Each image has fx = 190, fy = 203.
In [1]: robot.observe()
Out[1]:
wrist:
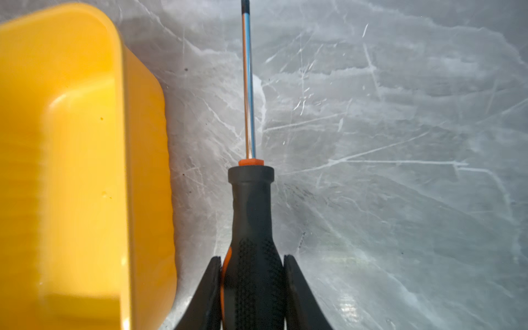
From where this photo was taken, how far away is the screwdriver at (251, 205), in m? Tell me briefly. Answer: Its depth is about 0.089 meters.
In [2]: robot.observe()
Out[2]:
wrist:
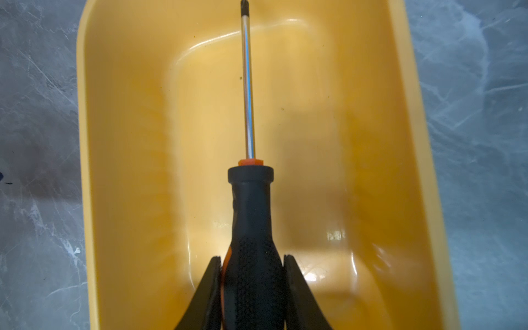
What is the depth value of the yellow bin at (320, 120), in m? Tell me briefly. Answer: 0.139 meters from the camera.
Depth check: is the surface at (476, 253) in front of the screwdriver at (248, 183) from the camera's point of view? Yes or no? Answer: No
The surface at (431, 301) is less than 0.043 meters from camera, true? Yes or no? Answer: No
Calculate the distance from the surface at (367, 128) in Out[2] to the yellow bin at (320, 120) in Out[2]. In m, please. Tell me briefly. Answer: About 0.039 meters, straight-line.
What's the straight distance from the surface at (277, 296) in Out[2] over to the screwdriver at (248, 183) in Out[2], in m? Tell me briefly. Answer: I'd say 0.047 meters.
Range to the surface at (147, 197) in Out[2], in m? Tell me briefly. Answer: Its depth is about 0.131 meters.
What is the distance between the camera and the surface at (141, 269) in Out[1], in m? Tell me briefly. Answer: About 0.108 meters from the camera.
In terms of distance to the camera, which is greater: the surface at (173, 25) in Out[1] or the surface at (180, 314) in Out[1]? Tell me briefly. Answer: The farther one is the surface at (173, 25) in Out[1].
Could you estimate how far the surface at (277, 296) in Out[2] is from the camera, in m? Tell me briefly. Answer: Looks like 0.078 meters.
